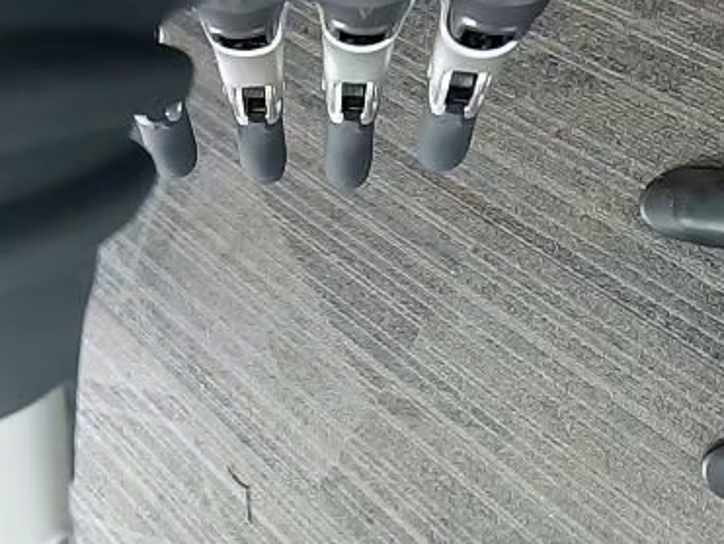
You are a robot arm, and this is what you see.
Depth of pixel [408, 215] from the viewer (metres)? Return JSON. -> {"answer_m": 0.713}
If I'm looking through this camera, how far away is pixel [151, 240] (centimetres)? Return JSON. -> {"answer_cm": 93.8}
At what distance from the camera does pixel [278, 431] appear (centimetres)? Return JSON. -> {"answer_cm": 87.0}
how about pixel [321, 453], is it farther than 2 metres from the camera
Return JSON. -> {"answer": false}
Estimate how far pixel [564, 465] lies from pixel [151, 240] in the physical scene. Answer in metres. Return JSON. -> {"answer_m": 0.650}
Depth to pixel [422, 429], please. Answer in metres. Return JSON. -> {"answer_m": 0.753}
